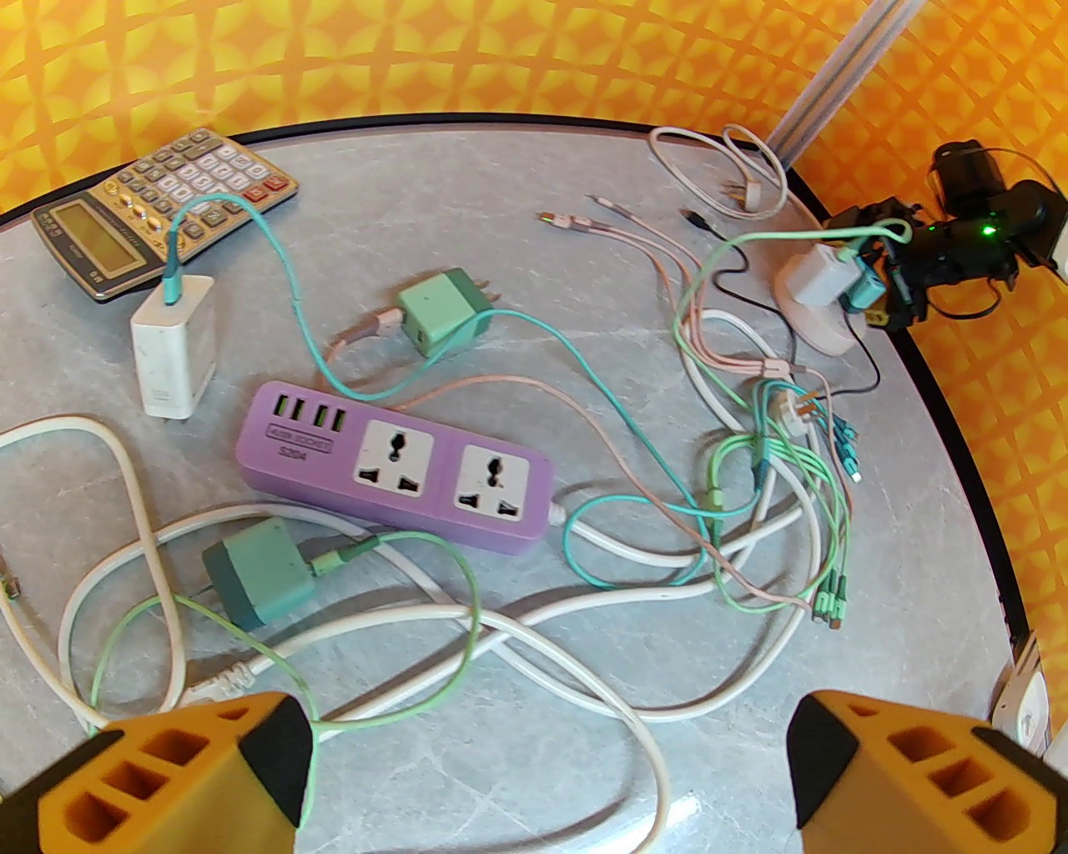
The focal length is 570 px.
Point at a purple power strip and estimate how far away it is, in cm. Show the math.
Pixel: (401, 468)
Opposite edges: (382, 522), (410, 416)
Apparent span = √((410 − 382)² + (522 − 416)²) = 110 px
Real span ≈ 5.5 cm
Distance = focal length × real span ÷ apparent span = 570 × 5.5 ÷ 110 = 28.5 cm
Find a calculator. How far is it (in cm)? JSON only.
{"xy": [163, 209], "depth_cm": 28.2}
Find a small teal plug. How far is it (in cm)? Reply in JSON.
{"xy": [864, 293], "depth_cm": 42.5}
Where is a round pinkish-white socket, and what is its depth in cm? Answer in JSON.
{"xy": [814, 326], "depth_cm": 44.8}
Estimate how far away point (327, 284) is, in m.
0.327
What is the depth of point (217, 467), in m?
0.261
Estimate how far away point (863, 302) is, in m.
0.434
